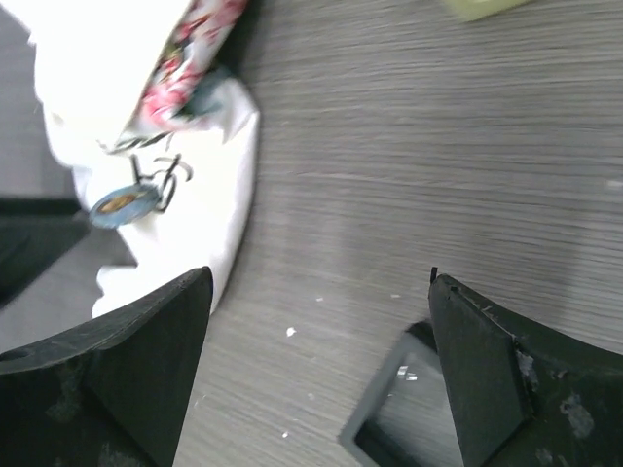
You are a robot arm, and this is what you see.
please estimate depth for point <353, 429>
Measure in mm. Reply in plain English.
The camera is separated from point <353, 429> by 198 millimeters.
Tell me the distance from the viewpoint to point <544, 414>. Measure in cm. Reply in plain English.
Point <544, 414> appears at a camera distance of 6.9 centimeters.
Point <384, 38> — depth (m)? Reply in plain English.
Along the camera's viewing axis, point <384, 38> is 0.209 meters out.
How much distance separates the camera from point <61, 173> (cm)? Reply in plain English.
Point <61, 173> appears at a camera distance of 39.4 centimeters.
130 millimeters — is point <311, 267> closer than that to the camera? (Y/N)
N
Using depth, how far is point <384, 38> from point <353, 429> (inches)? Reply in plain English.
The estimated distance from point <353, 429> to point <384, 38> is 7.5 inches.
